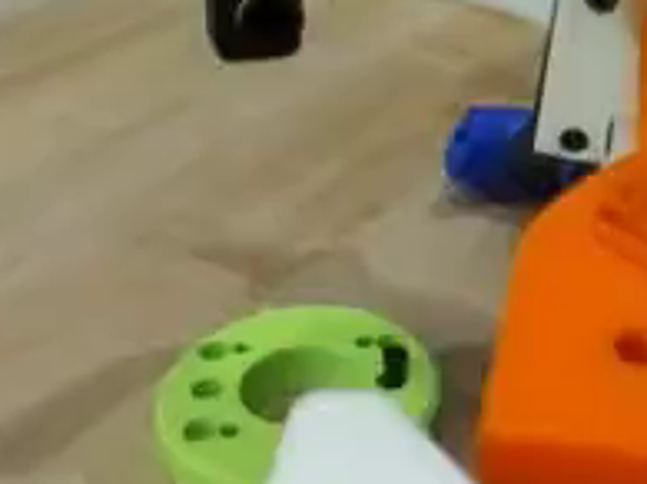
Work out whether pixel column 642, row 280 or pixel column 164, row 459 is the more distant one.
pixel column 164, row 459
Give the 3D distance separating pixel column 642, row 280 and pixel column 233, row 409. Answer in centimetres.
23.7
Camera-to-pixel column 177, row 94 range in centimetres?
61.1
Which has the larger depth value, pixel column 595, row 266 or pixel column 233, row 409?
pixel column 233, row 409
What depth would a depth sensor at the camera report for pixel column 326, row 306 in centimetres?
46.5
